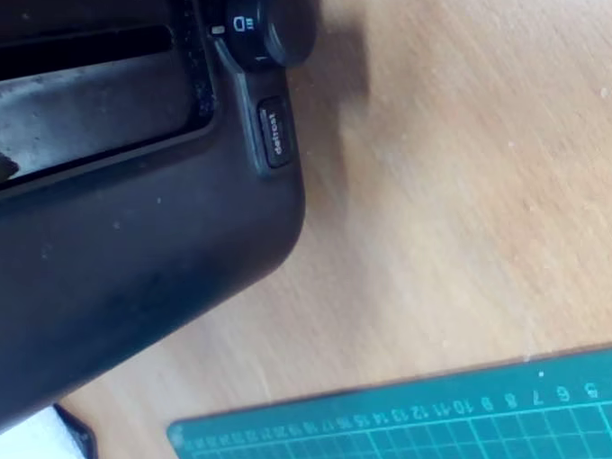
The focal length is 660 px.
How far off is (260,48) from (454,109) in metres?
0.09

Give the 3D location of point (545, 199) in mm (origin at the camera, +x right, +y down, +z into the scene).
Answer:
(104, -13, 284)

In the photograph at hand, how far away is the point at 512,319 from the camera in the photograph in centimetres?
31.1

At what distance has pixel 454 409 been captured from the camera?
346 mm

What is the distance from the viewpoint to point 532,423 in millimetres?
319

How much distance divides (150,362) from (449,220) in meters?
0.28

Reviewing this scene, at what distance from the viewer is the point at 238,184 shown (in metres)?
0.28

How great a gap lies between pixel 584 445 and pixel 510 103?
165 millimetres

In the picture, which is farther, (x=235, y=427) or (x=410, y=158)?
(x=235, y=427)

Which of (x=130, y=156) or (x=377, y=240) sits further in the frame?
(x=377, y=240)

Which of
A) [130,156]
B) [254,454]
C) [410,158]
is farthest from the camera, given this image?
[254,454]

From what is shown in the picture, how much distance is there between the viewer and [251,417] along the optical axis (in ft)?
1.48

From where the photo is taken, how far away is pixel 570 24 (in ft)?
0.84

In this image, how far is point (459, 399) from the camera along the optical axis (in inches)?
13.45

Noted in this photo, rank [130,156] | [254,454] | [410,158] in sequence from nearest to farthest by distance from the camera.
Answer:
[130,156]
[410,158]
[254,454]

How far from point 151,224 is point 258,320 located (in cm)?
17.9

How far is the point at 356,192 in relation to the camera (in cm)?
34.4

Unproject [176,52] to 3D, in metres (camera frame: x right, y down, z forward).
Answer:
(-0.047, -0.065, 0.259)

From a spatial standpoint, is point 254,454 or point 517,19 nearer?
point 517,19

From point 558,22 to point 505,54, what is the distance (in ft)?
0.08

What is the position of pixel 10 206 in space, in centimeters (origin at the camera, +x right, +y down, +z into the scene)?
(-8.7, -0.6, 21.3)

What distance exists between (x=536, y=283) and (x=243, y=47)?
0.16 m

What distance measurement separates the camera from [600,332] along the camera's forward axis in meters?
0.29
